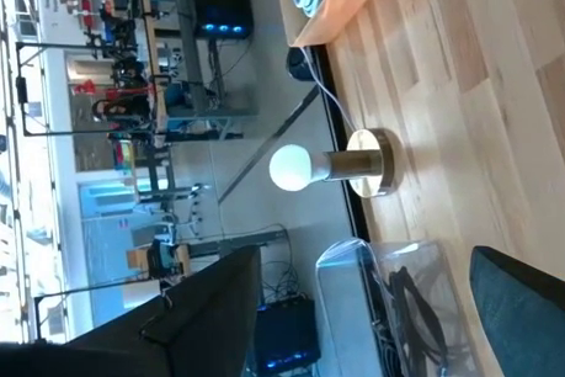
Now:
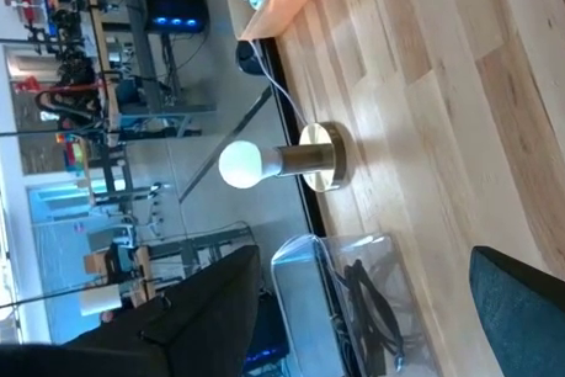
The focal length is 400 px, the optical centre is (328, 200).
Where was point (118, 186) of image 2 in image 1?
[162, 185]
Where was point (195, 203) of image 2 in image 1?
[233, 205]
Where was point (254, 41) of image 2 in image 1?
[305, 47]
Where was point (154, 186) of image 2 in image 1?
[195, 186]
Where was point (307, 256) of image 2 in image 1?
[350, 261]
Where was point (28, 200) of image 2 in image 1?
[79, 195]
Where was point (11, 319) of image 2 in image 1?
[60, 307]
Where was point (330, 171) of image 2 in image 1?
[377, 177]
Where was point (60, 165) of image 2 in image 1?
[110, 164]
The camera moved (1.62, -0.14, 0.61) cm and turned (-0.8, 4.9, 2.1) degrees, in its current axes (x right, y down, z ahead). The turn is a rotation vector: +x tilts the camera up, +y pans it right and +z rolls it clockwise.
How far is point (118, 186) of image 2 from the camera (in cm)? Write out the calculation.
Same point in image 1: (162, 185)
Lens distortion: small
Corrected for the turn = (162, 185) rotated by (0.8, -4.9, -2.1) degrees = (120, 186)
Shift in x = 120 - 118 = 2 px, too small to triangulate
Depth by eye ≈ 404.5 cm
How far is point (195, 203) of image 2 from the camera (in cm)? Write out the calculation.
Same point in image 1: (233, 205)
Lens distortion: small
Corrected for the turn = (233, 205) rotated by (0.8, -4.9, -2.1) degrees = (196, 204)
Shift in x = 196 - 195 = 1 px, too small to triangulate
Depth by eye ≈ 435.9 cm
